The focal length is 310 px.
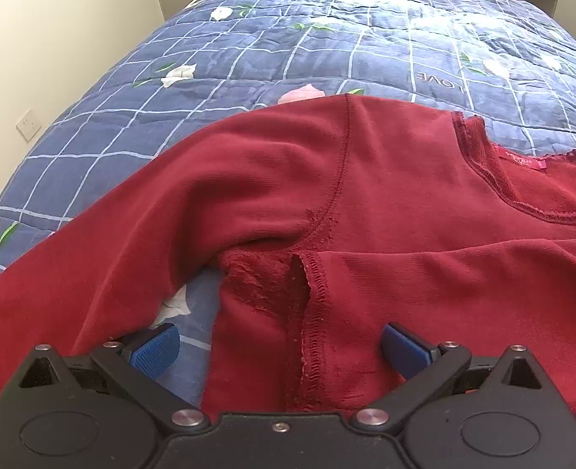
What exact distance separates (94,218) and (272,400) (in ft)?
0.56

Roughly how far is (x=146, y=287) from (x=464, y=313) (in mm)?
172

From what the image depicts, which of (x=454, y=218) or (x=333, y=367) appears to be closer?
(x=333, y=367)

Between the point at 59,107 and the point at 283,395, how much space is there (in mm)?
1312

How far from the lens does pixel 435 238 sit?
0.18m

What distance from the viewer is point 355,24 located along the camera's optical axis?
39.1cm

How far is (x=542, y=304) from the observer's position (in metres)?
0.14

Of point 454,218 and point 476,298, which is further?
point 454,218

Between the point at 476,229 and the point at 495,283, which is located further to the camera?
the point at 476,229

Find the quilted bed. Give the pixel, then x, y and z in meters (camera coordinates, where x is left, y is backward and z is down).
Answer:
(318, 44), at (-0.039, -0.343, -0.238)

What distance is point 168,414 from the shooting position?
5.8cm

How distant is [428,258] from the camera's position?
165 millimetres

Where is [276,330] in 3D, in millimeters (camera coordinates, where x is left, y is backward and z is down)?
(5, -147, 46)

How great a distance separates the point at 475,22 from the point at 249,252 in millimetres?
641

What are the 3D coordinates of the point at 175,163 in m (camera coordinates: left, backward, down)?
(0.078, -0.205, -0.050)

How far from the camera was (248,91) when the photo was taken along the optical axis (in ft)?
0.95

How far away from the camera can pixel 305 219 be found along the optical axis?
7.40 inches

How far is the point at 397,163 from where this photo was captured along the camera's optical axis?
211mm
